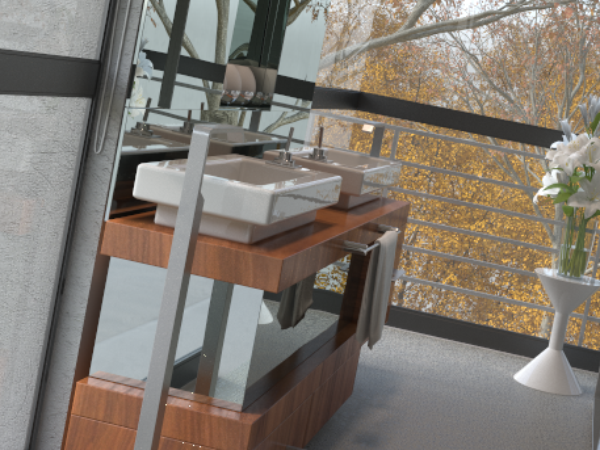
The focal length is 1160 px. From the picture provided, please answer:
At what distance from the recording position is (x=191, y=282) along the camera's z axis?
2917 millimetres

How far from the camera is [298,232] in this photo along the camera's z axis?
3246mm

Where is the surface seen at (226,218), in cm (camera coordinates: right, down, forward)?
(-18, -2, 290)

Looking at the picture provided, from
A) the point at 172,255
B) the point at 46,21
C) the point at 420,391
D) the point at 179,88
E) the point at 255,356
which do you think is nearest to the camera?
the point at 172,255

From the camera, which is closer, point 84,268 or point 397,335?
point 84,268

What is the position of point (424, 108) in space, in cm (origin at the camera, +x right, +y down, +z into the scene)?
(59, -55, 550)

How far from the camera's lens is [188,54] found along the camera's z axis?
3.16 m

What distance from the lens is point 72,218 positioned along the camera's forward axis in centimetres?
294

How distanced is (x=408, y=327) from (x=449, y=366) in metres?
0.60

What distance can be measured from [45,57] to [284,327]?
0.98m

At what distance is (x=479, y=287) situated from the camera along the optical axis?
184 ft

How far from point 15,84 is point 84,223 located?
53 centimetres

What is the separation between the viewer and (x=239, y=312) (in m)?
2.89

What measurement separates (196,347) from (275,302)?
0.23 metres

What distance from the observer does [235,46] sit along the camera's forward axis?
4037 millimetres

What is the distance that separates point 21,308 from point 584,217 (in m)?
2.37

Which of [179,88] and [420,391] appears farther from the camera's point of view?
[420,391]

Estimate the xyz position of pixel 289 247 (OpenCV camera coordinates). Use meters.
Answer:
(-0.02, 0.06, 2.98)

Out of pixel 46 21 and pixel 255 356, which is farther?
pixel 46 21

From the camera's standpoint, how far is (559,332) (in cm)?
496

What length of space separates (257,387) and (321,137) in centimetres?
113

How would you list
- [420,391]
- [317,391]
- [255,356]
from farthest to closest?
[420,391] → [317,391] → [255,356]

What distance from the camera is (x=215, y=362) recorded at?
9.57ft
